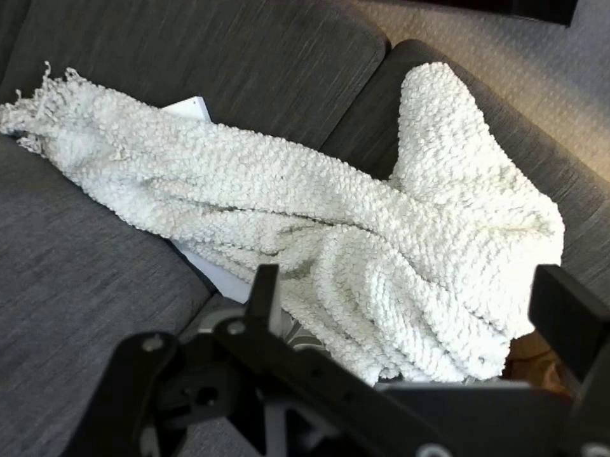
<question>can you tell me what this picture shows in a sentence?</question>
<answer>a bumpy white blanket with a fringed end lies crumpled across dark grey couch cushions, partly covering a flat white object, with a black gripper in the foreground.</answer>
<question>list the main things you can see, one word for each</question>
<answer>blanket, couch, gripper, carpet</answer>
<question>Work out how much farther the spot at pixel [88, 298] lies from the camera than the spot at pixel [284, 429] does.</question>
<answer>By about 27.4 inches.</answer>
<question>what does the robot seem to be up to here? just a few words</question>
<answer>handling a blanket on a couch</answer>
